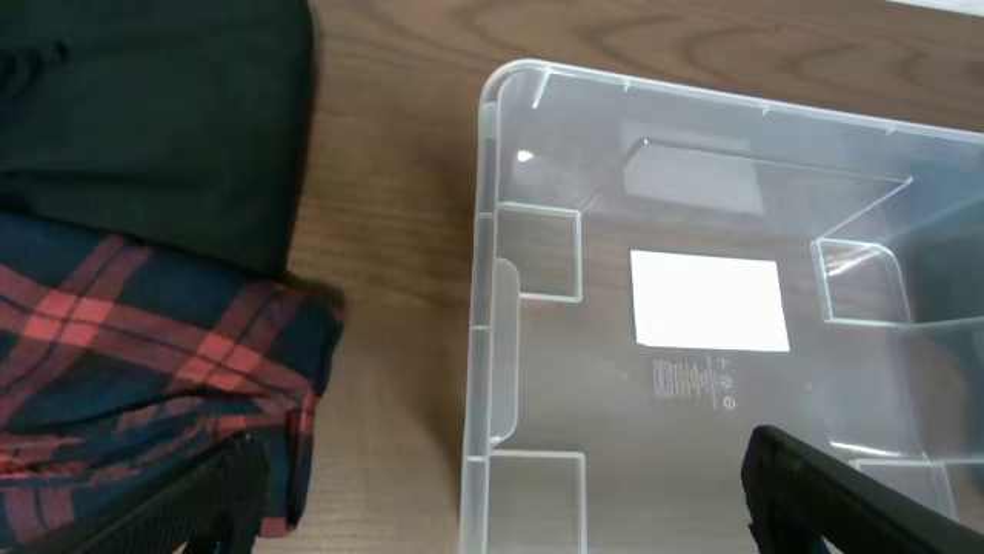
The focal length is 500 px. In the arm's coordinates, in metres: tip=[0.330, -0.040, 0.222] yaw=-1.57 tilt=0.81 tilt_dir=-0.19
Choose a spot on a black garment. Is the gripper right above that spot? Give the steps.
Black garment: pixel (156, 86)
Spot straight below the gripper: (419, 450)
Gap right in the picture ≈ -0.174 m
Gap up in the picture ≈ 0.203 m
Picture right, in the arm's axes = (cos(yaw), sin(yaw)) = (cos(-1.57), sin(-1.57)) = (0.001, -1.000)
Picture up, in the arm's axes = (-sin(yaw), cos(yaw)) = (1.000, 0.001)
Move = gap right * picture right + gap up * picture up = -0.174 * (0.001, -1.000) + 0.203 * (1.000, 0.001) = (0.203, 0.174) m
Goal = tip + move = (0.330, -0.040) + (0.203, 0.174) = (0.533, 0.134) m
Length of the move = sqrt(0.203^2 + 0.174^2) = 0.267 m
Lined up (within 0.02 m)? 0.267 >= 0.02, so no
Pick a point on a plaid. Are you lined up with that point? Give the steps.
Plaid: pixel (165, 353)
Spot straight below the gripper: (419, 450)
Gap right in the picture ≈ -0.136 m
Gap up in the picture ≈ 0.045 m
Picture right, in the arm's axes = (cos(yaw), sin(yaw)) = (cos(-1.57), sin(-1.57)) = (0.001, -1.000)
Picture up, in the arm's axes = (-sin(yaw), cos(yaw)) = (1.000, 0.001)
Move = gap right * picture right + gap up * picture up = -0.136 * (0.001, -1.000) + 0.045 * (1.000, 0.001) = (0.045, 0.136) m
Goal = tip + move = (0.330, -0.040) + (0.045, 0.136) = (0.375, 0.096) m
Length of the move = sqrt(0.045^2 + 0.136^2) = 0.143 m
Lined up (within 0.02 m)? 0.143 >= 0.02, so no
